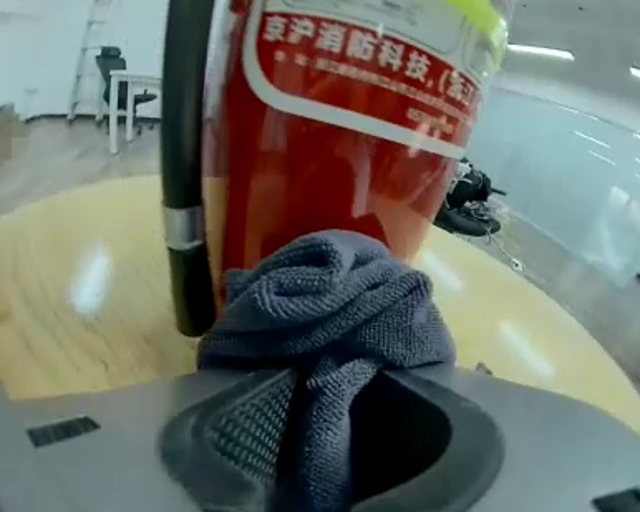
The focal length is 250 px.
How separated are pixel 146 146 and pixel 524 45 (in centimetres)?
585.9

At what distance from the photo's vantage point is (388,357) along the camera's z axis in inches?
3.57

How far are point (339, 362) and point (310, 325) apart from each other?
1.8cm

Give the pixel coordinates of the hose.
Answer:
(193, 173)

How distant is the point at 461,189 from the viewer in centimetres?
130.9

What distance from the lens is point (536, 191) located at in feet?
12.217

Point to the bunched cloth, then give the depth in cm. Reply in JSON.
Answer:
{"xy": [327, 312], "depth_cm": 8.7}

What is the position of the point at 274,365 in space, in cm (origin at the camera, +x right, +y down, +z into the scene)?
(-1.8, 4.3, 9.6)

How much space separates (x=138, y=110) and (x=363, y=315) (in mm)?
4506

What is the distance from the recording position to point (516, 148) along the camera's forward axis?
12.986 ft

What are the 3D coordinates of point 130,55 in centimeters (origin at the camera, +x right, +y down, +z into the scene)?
(-279.2, -276.2, 245.0)

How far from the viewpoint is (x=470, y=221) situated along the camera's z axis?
1.266 metres

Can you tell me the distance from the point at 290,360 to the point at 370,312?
0.036 metres

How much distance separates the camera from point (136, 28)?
88.34 inches

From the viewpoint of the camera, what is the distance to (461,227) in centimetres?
126.3

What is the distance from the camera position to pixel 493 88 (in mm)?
4145
